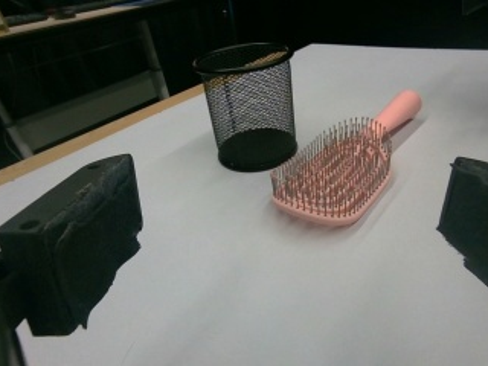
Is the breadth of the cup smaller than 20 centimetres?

yes

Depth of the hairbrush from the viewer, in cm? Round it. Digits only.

27

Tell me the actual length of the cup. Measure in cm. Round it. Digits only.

13

